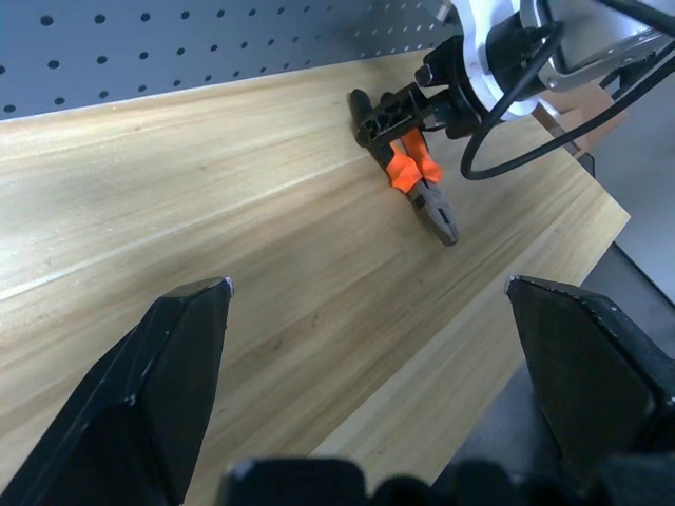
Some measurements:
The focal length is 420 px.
Q: At what distance from the camera does the surface at (283, 416) appear? Measure in centimetres. Just the number.
A: 22.4
Q: Is the separation between the wooden table seen at (212, 241) and the camera under 20 cm? Answer yes or no.
A: No
Q: Find the distance between the pliers seen at (419, 188) and the camera. Measure in centimetres. Just the number.
A: 33.4
Q: Can you tell how much farther the camera is from the surface at (589, 197) than from the grey pegboard seen at (158, 41)? Measure in centimetres. Just the number.
A: 22.6
